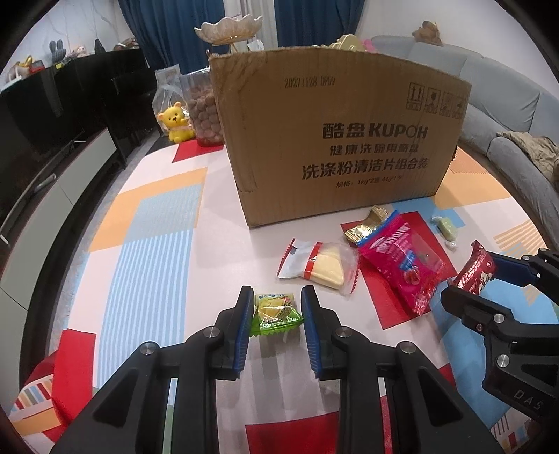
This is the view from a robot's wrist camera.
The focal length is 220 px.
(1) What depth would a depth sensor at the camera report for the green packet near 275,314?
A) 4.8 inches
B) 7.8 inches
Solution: A
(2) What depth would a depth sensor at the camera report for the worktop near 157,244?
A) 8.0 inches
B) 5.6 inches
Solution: A
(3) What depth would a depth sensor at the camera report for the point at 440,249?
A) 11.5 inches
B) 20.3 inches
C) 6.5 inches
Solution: C
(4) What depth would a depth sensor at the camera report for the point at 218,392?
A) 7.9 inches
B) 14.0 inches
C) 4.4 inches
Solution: C
